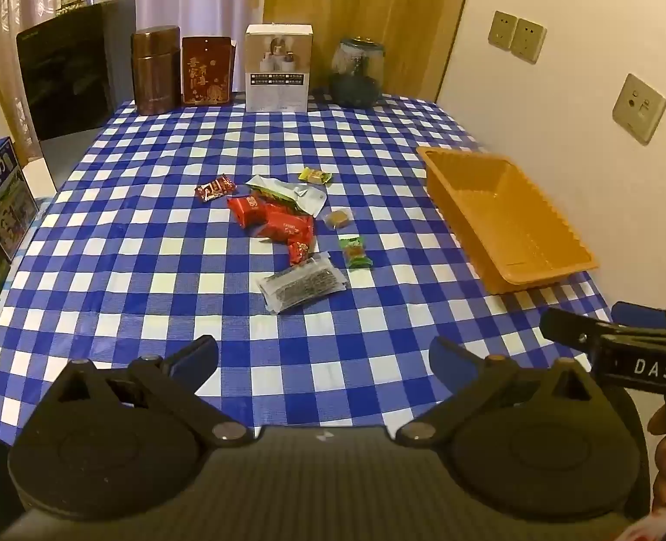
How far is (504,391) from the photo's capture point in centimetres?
7.7

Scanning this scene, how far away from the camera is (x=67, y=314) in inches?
10.24

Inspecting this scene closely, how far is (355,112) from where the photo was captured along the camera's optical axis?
26.42 inches

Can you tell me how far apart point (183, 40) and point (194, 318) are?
1.844ft

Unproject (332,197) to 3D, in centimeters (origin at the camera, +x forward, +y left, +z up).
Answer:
(45.4, 0.1, 10.4)

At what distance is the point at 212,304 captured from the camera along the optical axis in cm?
31.1

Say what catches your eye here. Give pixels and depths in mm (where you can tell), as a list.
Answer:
- yellow sweet (316, 176): 464 mm
- green sweet (355, 252): 372 mm
- red packets (285, 226): 366 mm
- checked tablecloth (159, 246): 346 mm
- clear packet (303, 287)

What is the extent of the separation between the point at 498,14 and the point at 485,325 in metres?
0.690

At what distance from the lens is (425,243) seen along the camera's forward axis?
0.416 metres

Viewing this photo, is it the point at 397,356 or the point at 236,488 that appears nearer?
the point at 236,488

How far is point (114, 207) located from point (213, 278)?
0.206 meters

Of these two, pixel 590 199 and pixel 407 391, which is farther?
pixel 590 199

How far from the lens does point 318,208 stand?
426 millimetres

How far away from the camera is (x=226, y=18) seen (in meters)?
1.071

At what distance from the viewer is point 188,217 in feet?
1.264

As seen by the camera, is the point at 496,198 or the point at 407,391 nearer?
the point at 407,391

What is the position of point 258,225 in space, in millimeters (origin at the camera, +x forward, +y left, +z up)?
(395, 93, 56)

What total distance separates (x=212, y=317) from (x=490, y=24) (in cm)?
82.8
